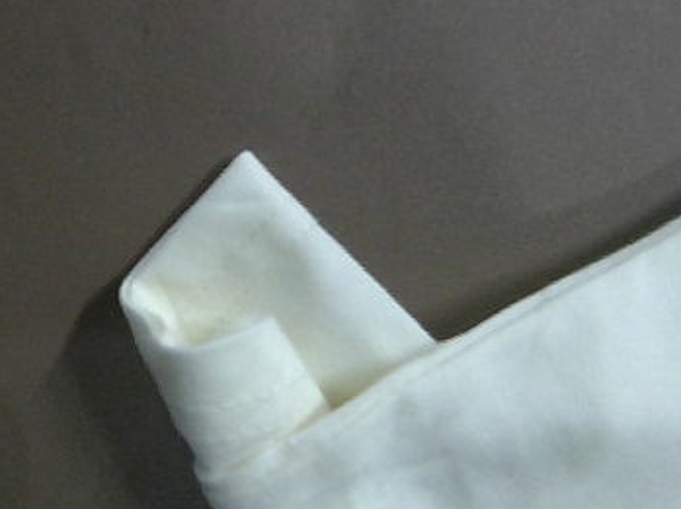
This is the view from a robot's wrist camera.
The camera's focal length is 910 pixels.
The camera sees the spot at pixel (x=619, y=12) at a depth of 0.18 m.
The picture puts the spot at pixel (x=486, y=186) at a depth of 0.18 m.
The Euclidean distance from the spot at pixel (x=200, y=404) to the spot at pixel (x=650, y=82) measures 0.11 m.
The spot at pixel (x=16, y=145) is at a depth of 0.16 m.
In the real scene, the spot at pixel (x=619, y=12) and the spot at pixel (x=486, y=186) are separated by 0.04 m, point to point.
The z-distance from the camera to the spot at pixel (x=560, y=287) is 0.17 m.
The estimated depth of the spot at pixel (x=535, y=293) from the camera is 0.18 m.
